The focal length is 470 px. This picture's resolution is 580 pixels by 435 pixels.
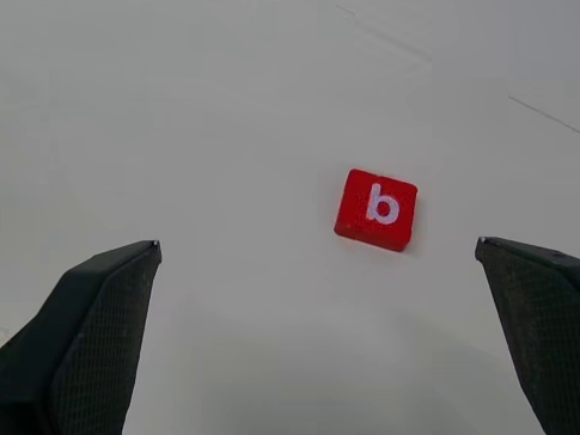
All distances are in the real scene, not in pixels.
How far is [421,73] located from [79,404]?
24.4cm

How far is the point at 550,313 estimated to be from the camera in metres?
0.08

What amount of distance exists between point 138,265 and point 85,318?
0.077 ft

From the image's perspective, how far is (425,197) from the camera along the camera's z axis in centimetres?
21.2

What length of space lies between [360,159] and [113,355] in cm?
16.4

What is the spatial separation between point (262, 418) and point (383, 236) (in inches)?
3.48

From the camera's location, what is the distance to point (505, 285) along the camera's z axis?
0.310 feet

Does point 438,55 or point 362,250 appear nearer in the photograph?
point 362,250

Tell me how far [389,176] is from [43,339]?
0.18 meters

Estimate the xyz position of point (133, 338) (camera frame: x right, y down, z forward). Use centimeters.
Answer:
(-2.8, 2.2, 8.5)

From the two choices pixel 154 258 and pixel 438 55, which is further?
pixel 438 55

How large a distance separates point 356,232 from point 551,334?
0.11 m

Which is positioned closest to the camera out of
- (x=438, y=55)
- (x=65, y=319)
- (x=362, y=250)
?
(x=65, y=319)

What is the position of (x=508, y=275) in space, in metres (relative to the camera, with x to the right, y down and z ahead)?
(0.043, 0.011, 0.093)

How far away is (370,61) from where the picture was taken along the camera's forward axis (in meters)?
0.26

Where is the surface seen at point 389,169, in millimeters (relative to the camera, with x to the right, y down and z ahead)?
(45, -22, 218)

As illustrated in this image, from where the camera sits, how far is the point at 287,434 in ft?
0.43

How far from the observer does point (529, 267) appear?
8.6cm

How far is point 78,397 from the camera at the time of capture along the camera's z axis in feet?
0.20

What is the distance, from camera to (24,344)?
62mm

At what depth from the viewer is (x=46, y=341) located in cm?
6.2

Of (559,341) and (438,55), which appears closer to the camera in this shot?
(559,341)

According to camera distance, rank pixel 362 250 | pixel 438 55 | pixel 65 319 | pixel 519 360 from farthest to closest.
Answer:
pixel 438 55 > pixel 362 250 > pixel 519 360 > pixel 65 319
